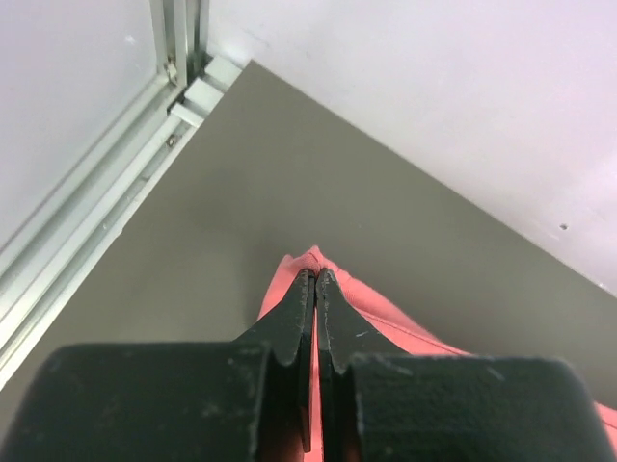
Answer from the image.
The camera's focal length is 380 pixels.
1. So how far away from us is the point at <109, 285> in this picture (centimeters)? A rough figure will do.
23 cm
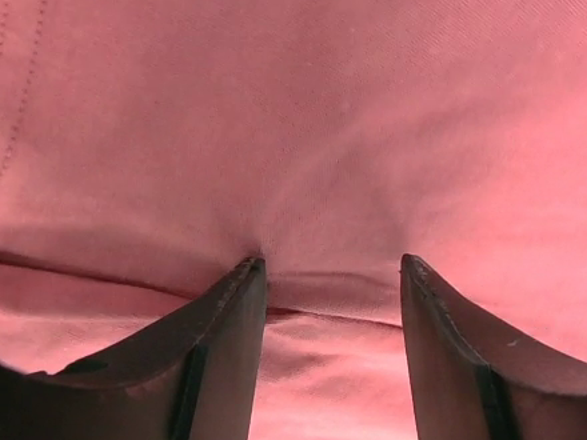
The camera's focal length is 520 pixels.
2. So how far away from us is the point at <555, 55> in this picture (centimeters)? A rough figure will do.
13 cm
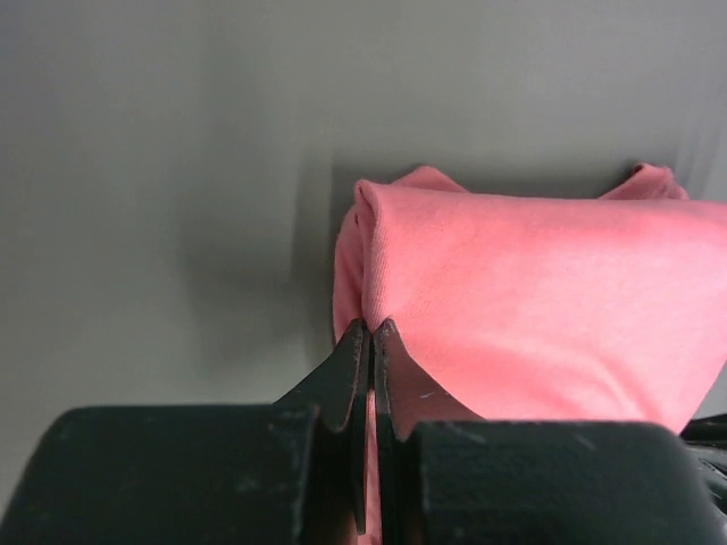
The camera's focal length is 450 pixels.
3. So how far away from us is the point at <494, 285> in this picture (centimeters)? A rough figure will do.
17 cm
